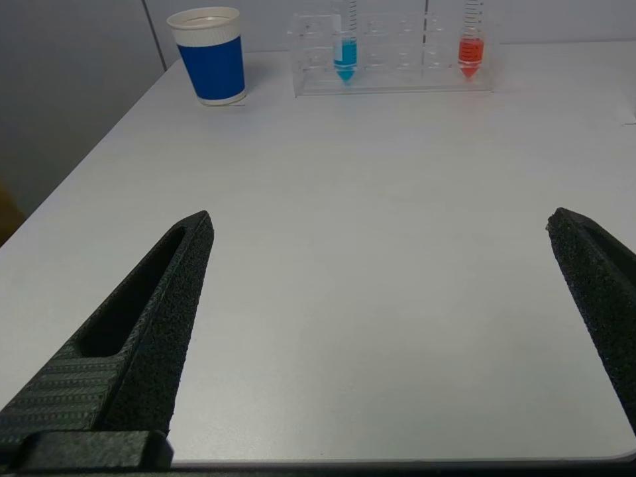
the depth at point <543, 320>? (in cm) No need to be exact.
25
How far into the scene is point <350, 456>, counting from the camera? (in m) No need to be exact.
0.21
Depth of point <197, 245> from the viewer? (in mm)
112
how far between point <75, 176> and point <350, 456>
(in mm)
374
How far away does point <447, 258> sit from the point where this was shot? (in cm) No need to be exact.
30
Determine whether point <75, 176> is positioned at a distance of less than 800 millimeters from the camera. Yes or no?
Yes.
